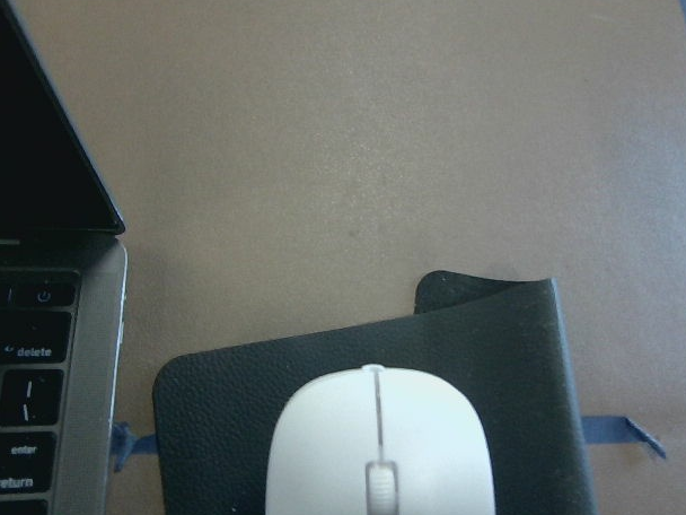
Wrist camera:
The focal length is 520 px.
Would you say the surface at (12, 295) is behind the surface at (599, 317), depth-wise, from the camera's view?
no
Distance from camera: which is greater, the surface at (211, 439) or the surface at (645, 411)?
surface at (645, 411)
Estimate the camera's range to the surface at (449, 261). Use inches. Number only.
8.3
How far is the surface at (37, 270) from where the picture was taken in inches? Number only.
6.8
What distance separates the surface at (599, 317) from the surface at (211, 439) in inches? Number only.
6.2
